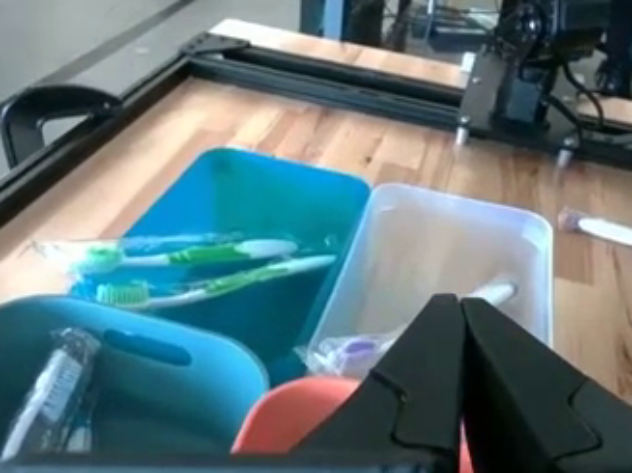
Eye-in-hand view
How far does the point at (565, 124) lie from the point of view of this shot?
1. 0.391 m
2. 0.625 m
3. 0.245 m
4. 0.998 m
2
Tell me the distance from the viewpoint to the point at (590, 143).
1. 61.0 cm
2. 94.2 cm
1
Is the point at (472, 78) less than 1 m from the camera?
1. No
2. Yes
2
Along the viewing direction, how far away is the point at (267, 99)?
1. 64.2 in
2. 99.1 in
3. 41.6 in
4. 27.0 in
4
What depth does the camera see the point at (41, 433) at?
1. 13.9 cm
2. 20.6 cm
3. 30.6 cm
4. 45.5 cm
3
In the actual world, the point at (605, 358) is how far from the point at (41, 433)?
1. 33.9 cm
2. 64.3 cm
1
